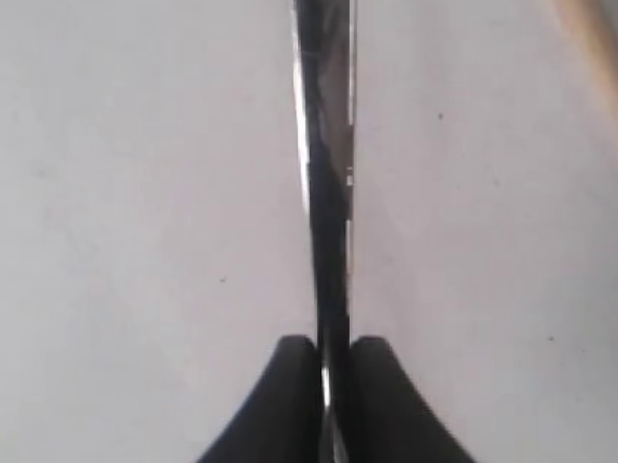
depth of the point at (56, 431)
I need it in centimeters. 16.7 cm
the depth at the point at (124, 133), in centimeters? 15.0 cm
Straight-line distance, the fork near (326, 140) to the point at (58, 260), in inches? 2.5 in
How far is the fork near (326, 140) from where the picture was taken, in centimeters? 15.3 cm
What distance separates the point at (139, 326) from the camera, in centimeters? 16.2 cm
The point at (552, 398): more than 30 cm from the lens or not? no
